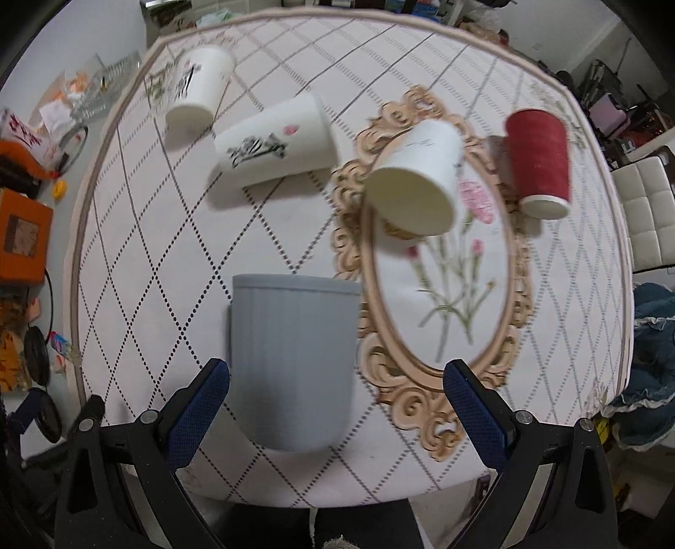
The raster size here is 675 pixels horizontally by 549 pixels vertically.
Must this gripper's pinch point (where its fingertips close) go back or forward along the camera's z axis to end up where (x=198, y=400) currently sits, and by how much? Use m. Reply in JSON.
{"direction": "back", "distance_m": 0.050}

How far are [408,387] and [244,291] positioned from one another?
155 millimetres

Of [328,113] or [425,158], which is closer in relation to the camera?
[425,158]

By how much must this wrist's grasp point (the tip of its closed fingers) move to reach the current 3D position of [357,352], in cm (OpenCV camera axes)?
(1.6, 1.6, 7.4)

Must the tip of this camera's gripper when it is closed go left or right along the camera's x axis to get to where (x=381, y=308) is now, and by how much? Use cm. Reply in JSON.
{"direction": "right", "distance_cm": 3.6}

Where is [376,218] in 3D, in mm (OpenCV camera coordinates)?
(35, -57, 214)

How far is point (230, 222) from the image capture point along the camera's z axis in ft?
0.677

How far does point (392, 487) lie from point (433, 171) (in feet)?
0.892

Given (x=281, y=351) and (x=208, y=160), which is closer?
(x=281, y=351)

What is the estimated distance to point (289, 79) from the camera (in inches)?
8.82

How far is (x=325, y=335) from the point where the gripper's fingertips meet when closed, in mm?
13

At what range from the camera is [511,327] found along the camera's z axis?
0.214 meters

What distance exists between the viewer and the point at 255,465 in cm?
18.8

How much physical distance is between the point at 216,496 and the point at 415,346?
25.0 cm

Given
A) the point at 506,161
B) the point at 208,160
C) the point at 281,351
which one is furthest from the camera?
the point at 506,161

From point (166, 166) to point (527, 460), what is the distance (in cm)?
32.9

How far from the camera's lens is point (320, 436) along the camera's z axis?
0.424 ft

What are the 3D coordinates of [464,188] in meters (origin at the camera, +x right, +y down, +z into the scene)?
(0.128, -0.097, 0.223)

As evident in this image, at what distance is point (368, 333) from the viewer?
0.205m

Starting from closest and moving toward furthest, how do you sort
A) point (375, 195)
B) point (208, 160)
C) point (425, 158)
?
point (425, 158), point (375, 195), point (208, 160)

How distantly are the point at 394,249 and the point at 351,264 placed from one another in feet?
0.129

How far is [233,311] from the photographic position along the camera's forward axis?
0.142m

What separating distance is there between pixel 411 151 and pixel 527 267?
17.9 cm

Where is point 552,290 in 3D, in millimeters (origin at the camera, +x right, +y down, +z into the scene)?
(249, 5, 222)

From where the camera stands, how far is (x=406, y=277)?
0.211 meters

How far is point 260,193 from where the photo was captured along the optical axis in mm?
210
